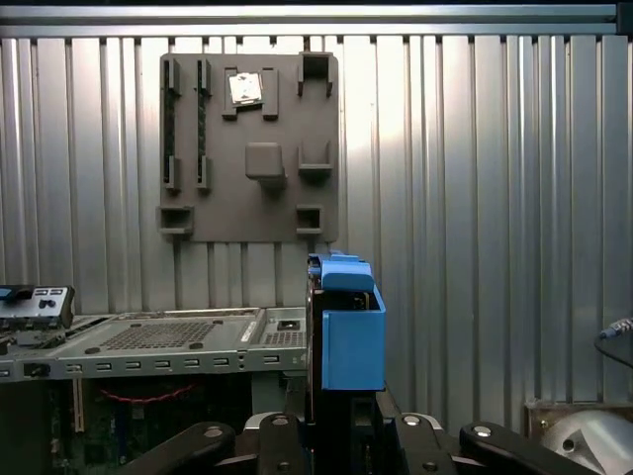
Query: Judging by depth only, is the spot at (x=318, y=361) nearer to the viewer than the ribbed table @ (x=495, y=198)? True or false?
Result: true
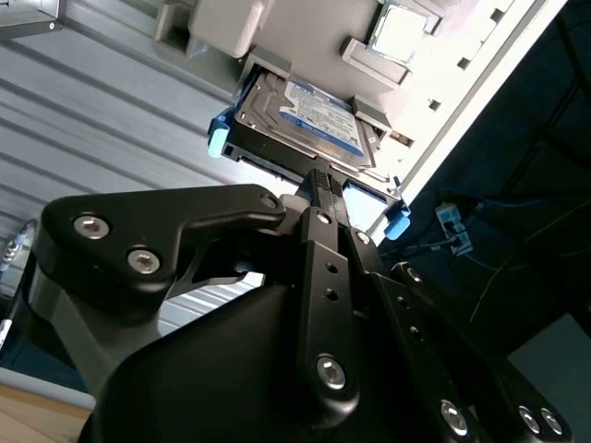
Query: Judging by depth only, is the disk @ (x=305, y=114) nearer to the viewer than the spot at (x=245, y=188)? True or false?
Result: false
